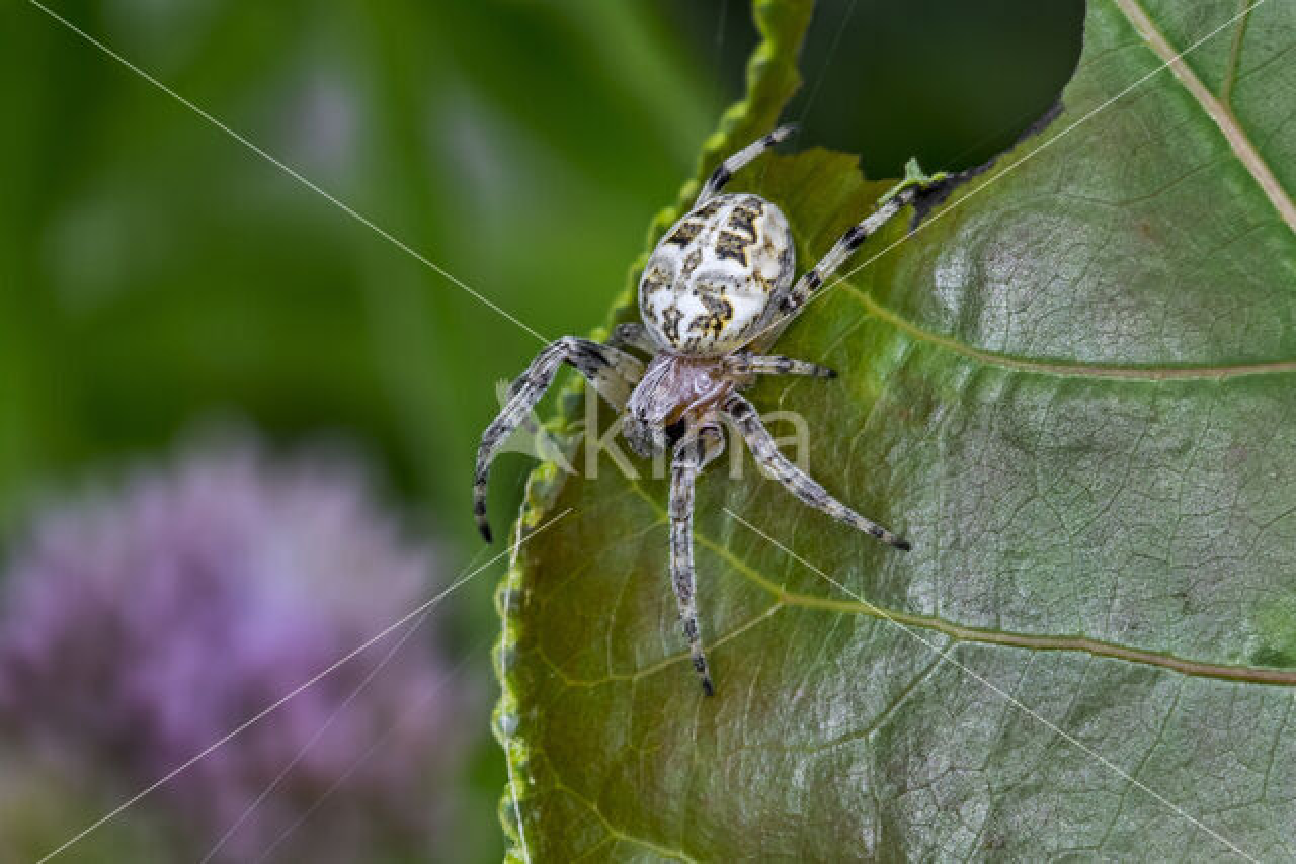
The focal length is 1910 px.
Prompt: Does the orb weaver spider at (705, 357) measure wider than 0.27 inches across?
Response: yes

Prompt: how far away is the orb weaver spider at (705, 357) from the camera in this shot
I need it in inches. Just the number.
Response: 3.3

